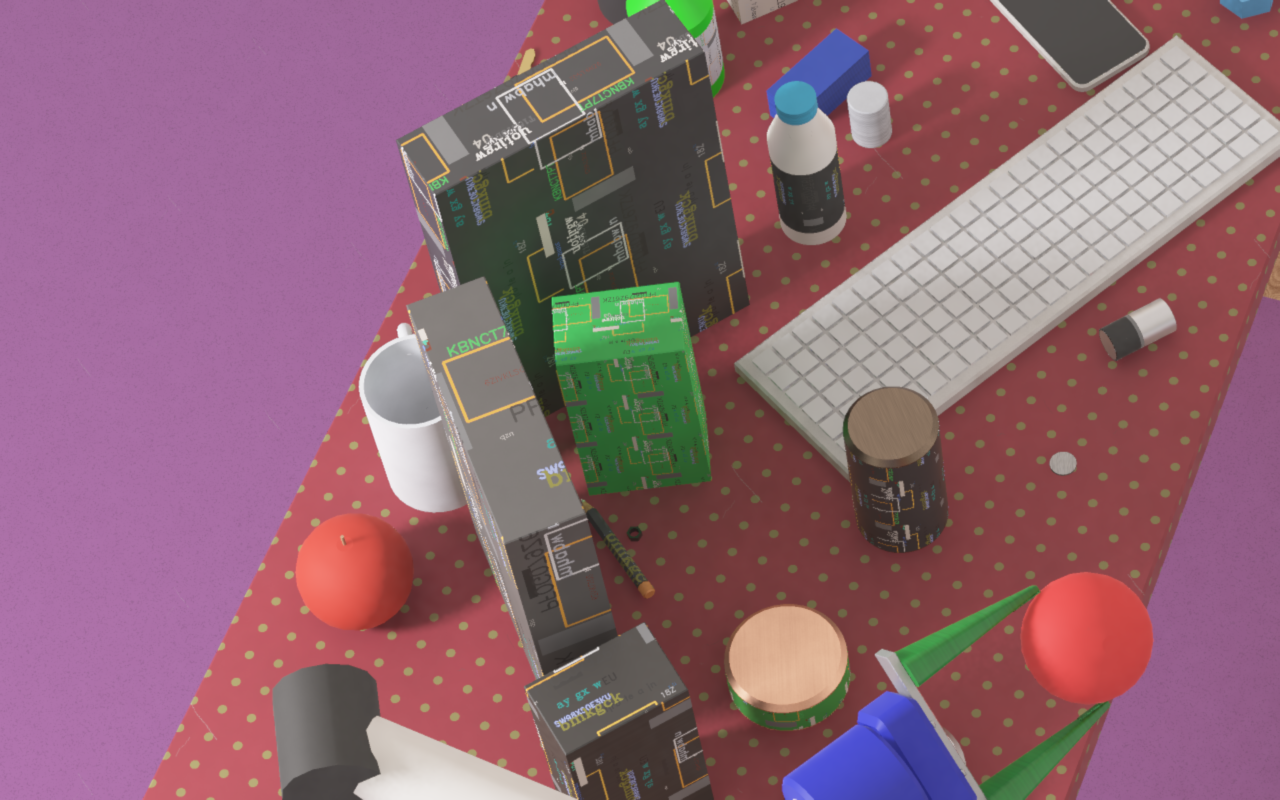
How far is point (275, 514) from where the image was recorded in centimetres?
388.4

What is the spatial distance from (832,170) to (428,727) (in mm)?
504

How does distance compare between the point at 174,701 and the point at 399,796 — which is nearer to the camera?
the point at 399,796

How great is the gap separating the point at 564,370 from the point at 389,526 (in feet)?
0.597

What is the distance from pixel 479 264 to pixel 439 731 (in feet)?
1.077

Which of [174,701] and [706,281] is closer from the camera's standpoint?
[706,281]

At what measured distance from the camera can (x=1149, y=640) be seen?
2240mm

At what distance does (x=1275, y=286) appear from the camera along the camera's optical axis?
385.6cm

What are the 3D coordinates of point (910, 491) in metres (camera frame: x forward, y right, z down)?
(2.667, 0.186, 0.063)

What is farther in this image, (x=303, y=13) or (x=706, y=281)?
(x=303, y=13)

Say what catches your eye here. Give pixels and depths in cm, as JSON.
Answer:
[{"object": "can", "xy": [896, 469], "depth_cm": 264.0}, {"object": "battery", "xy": [1137, 329], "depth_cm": 278.6}]

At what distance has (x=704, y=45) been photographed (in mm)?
2924

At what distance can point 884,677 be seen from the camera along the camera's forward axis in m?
2.686

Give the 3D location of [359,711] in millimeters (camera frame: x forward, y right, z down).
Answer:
(2214, -160, 177)

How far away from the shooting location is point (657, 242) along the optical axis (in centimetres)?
274.9

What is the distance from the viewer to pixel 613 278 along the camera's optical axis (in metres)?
2.753

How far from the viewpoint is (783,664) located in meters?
2.661

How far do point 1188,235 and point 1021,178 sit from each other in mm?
130
